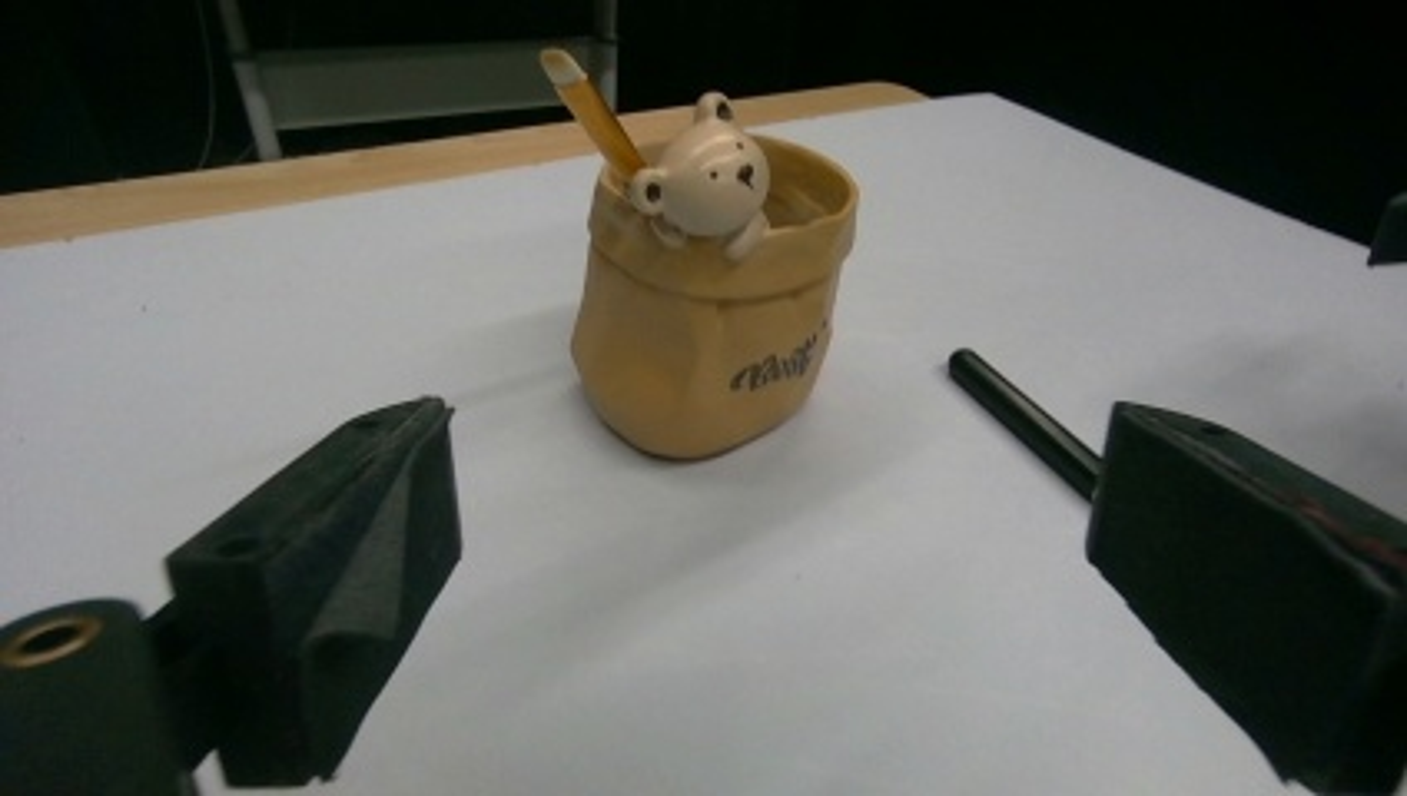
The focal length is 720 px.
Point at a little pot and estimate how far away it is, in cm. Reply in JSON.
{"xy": [715, 313], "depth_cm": 19.4}
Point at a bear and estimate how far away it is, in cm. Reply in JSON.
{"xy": [705, 177], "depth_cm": 16.4}
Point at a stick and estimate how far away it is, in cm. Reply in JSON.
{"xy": [585, 104], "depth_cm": 14.9}
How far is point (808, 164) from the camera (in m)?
0.230
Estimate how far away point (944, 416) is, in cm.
26.1
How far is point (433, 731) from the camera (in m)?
0.158
